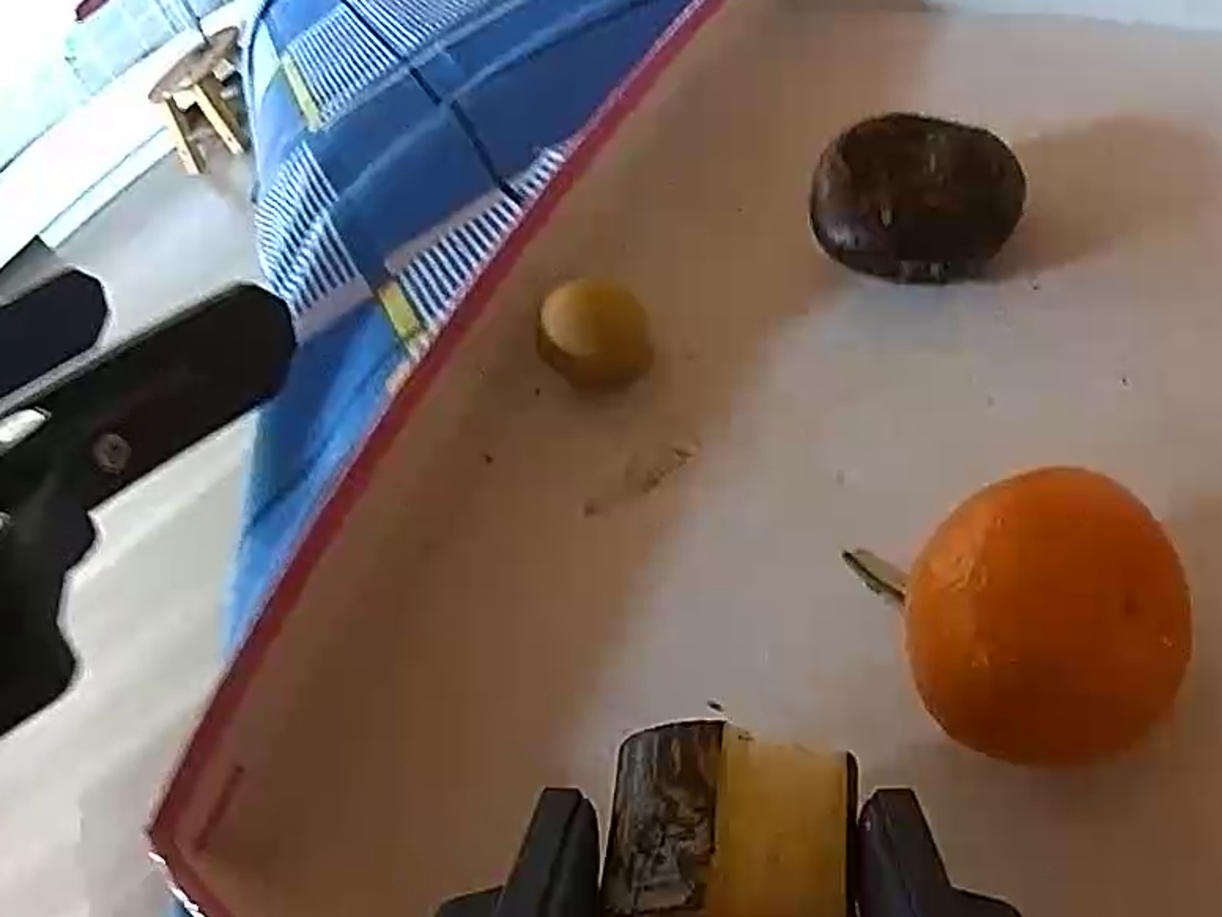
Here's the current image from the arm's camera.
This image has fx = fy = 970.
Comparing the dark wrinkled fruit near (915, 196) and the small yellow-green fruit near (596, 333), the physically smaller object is the small yellow-green fruit.
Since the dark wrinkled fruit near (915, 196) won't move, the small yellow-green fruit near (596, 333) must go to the right in the image to meet it.
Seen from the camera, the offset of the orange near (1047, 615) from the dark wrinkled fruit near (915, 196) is 0cm right, 8cm down and 6cm back.
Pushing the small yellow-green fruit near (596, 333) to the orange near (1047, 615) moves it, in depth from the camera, closer
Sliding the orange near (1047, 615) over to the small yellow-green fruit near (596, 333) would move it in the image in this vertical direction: up.
